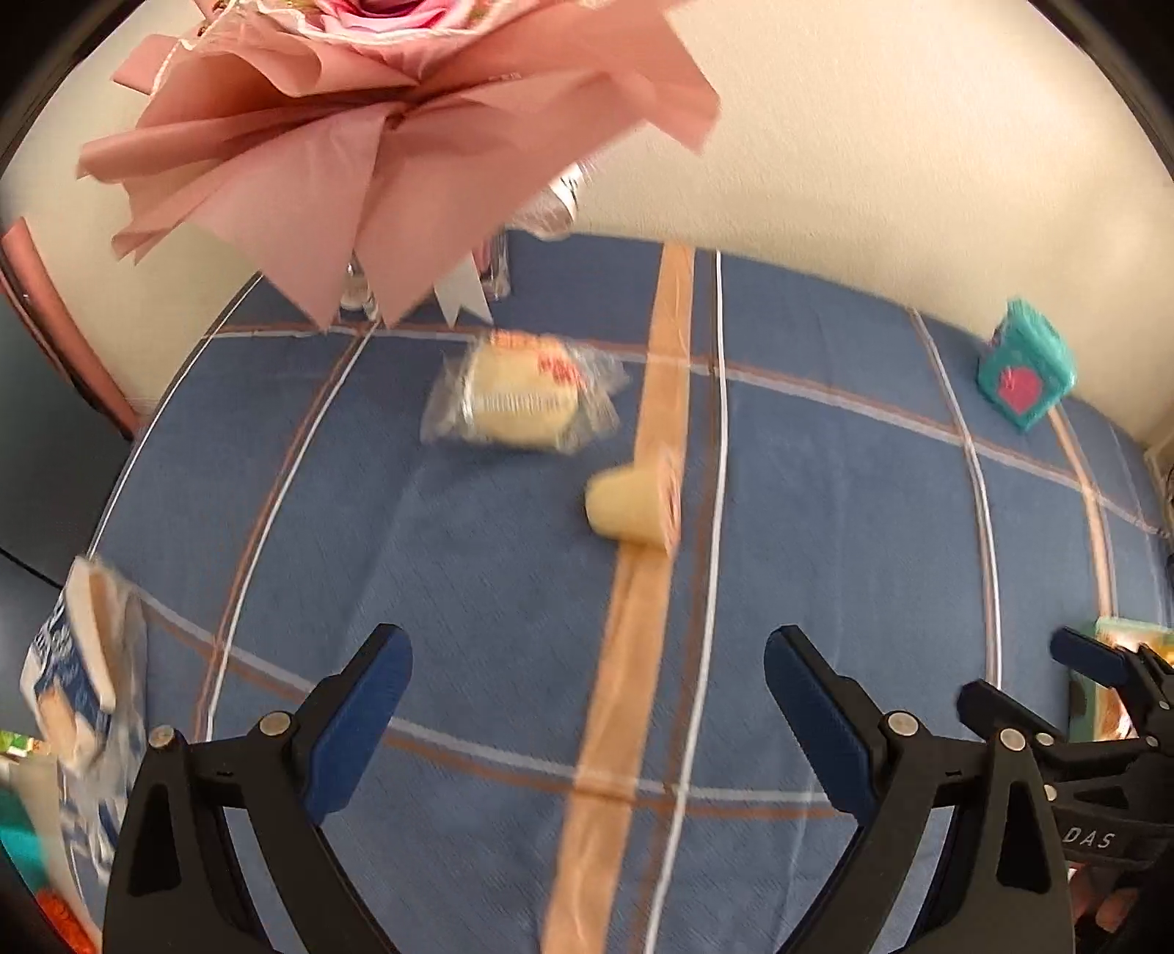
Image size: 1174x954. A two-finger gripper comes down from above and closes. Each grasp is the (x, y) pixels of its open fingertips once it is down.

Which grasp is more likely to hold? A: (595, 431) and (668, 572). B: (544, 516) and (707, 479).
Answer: B

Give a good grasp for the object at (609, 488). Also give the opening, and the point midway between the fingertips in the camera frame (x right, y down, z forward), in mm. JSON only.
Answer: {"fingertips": [[633, 571], [635, 459]], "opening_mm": 56, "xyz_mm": [22, 3, 203]}

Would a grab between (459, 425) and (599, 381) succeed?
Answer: No

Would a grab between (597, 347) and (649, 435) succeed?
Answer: No

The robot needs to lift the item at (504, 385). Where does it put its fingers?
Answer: [[425, 450], [598, 392]]

